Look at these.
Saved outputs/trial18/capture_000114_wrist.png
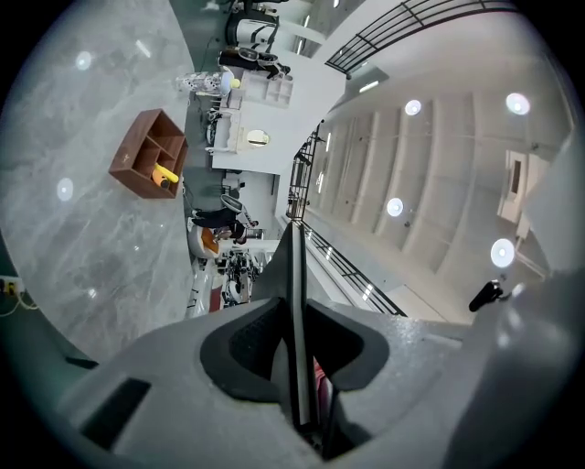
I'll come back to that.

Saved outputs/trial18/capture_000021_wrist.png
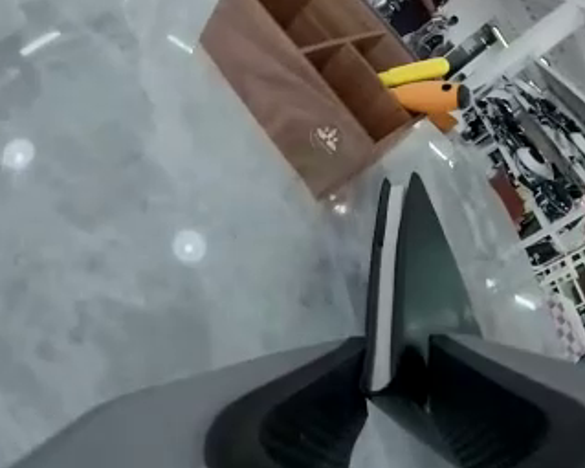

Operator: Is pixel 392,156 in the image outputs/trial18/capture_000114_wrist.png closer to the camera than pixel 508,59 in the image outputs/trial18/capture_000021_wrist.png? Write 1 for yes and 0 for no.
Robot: 0
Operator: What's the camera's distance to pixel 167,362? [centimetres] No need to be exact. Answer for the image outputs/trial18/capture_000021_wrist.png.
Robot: about 13 centimeters
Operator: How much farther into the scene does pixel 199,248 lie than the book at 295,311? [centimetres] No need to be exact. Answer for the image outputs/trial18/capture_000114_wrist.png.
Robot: about 226 centimeters
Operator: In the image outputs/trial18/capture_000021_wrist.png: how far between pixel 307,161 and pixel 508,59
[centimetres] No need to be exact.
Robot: about 338 centimeters
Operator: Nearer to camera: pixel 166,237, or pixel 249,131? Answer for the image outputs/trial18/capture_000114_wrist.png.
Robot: pixel 166,237
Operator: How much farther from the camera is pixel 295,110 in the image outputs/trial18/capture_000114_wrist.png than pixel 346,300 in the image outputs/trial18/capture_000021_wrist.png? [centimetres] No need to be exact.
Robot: 288 centimeters
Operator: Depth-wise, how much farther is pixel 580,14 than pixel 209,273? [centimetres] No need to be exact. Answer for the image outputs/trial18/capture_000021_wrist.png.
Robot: about 109 centimeters
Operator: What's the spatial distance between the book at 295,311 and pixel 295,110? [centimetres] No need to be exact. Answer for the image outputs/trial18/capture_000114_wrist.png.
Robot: about 447 centimeters
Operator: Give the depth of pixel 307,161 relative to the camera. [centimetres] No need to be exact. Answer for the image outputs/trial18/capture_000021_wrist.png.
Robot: about 22 centimeters
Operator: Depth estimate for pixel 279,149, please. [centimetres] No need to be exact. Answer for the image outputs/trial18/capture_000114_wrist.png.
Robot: about 355 centimeters
